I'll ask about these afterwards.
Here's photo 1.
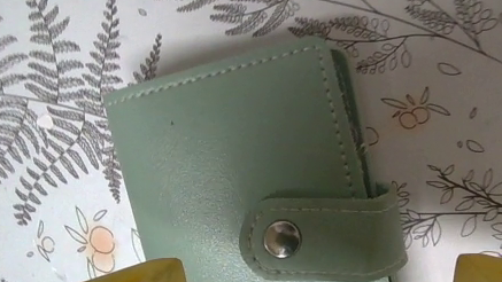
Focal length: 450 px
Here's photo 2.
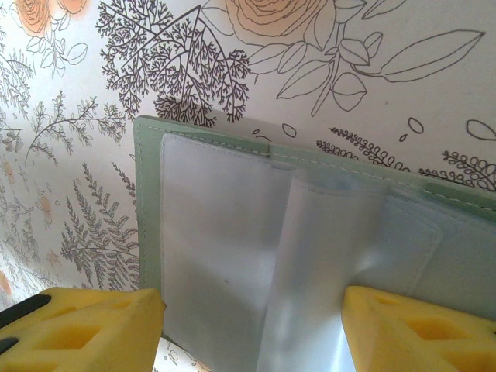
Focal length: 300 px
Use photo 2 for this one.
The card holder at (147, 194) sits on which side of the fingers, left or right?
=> Left.
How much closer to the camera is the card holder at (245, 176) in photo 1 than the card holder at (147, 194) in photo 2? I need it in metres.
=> 0.022 m.
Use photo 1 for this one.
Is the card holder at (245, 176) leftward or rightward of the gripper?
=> Left.
